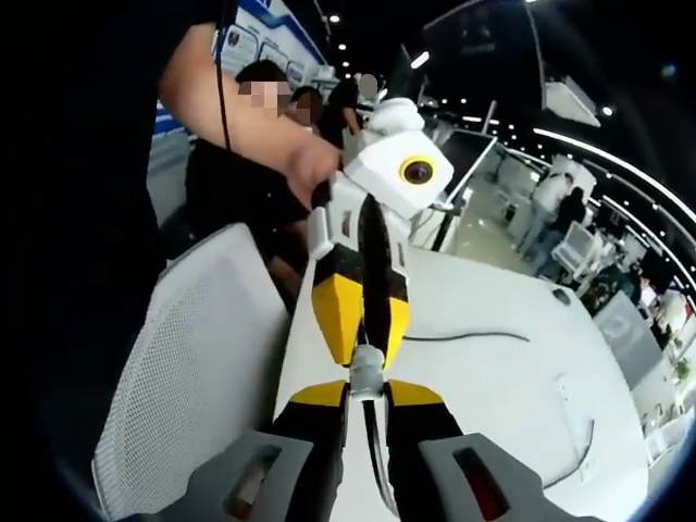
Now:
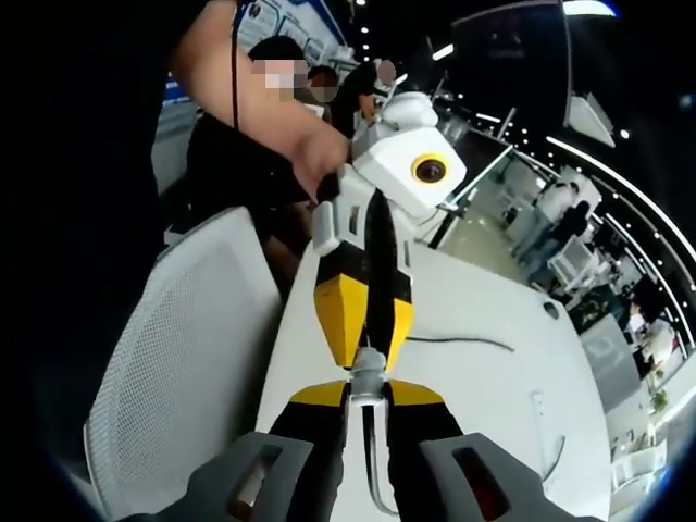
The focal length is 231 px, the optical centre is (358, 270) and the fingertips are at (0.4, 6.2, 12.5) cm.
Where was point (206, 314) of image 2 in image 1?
[212, 327]
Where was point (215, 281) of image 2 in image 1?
[220, 295]
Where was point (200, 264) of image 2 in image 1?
[203, 279]
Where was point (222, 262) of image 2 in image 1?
[225, 277]
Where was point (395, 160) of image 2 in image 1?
[383, 164]
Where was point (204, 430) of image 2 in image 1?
[218, 442]
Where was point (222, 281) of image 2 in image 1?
[226, 295]
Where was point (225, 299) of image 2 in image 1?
[231, 313]
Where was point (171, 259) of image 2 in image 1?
[174, 275]
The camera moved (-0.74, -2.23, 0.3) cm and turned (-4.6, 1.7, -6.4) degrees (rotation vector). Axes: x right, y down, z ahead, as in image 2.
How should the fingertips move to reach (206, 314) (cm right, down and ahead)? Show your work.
Same point in image 1: (212, 327)
Lens distortion: large, but it mostly cancels out here
Without the rotation = (212, 327) rotated by (4.6, -1.7, 6.4) degrees = (200, 292)
Disparity in y = 292 - 314 = -22 px
Pixels from centre = 292 - 270 = 22 px
Depth = (focal length · move down - pixels from centre · move ahead) / disparity = (231 · (-2.23) - 22 · 0.3) / (-22) = (-515.13 - 6.6) / (-22) = -521.73 / (-22) = 23.7 cm
Right of the camera ≈ -18.9 cm
Down from the camera ≈ 5.5 cm
Offset = (right, down, depth) - fingertips = (-18.9, 5.5, 23.7) - (0.4, 6.2, 12.5) = (-19.3, -0.7, 11.2) cm
Between the fingers? no
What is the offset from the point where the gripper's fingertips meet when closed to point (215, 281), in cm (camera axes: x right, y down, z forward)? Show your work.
Same point in image 1: (220, 295)
Lens distortion: large, but it mostly cancels out here
Without the rotation = (220, 295) rotated by (4.6, -1.7, 6.4) degrees = (210, 261)
Disparity in y = 261 - 281 = -20 px
Pixels from centre = 261 - 270 = -9 px
Depth = (focal length · move down - pixels from centre · move ahead) / disparity = (231 · (-2.23) - (-9) · 0.3) / (-20) = (-515.13 - (-2.7)) / (-20) = -512.43 / (-20) = 25.6 cm
Right of the camera ≈ -18.4 cm
Down from the camera ≈ 1.4 cm
Offset = (right, down, depth) - fingertips = (-18.4, 1.4, 25.6) - (0.4, 6.2, 12.5) = (-18.8, -4.8, 13.1) cm
Between the fingers? no
